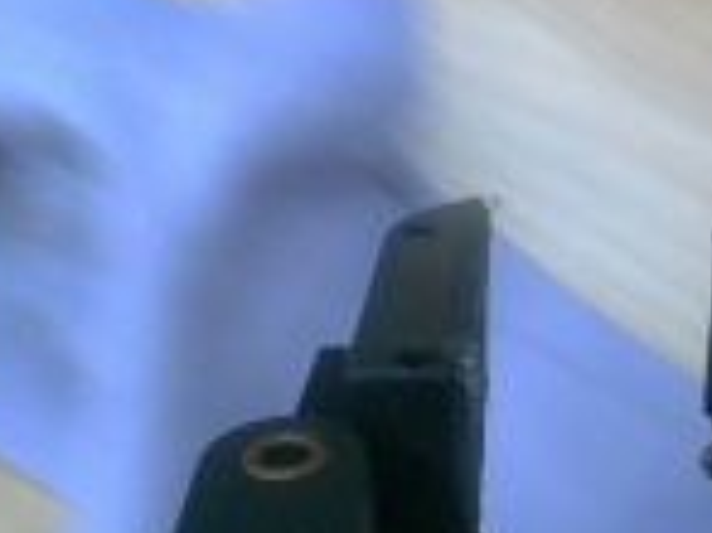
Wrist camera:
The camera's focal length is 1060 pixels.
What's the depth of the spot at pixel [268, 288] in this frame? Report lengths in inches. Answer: 7.5 in or so.
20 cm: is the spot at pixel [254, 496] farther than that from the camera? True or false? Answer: false
